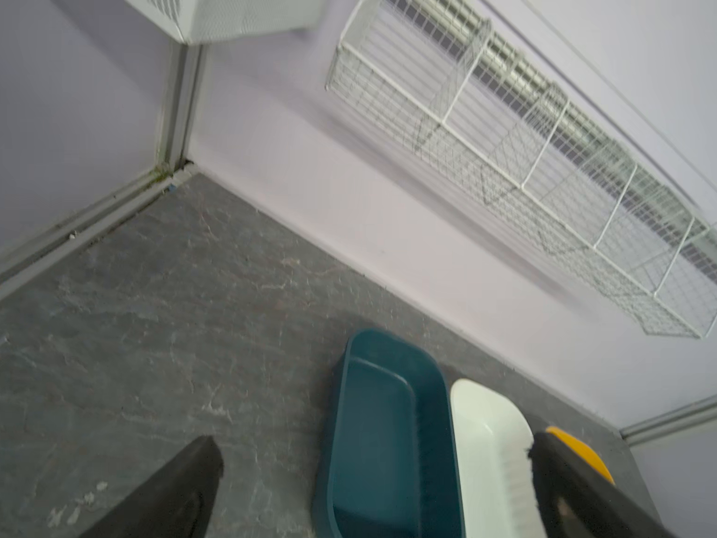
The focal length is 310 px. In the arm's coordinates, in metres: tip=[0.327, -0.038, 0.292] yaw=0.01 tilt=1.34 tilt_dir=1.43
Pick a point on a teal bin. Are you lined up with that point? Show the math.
Teal bin: pixel (388, 496)
Where the gripper would land if lowered straight down: below the image
Error right in the image ≈ 0.201 m
Error up in the image ≈ 0.076 m
Image right, in the arm's axes = (cos(yaw), sin(yaw)) = (cos(0.01), sin(0.01)) = (1.000, 0.010)
Image up, in the arm's axes = (-sin(yaw), cos(yaw)) = (-0.010, 1.000)
Move = error right × image right + error up × image up = 0.201 × (1.000, 0.010) + 0.076 × (-0.010, 1.000) = (0.200, 0.078) m
New position = tip + move = (0.327, -0.038) + (0.200, 0.078) = (0.527, 0.040) m
Distance to move = √(0.200² + 0.078²) = 0.215 m
Lined up (within 0.02 m)? 0.215 ≥ 0.02, so no
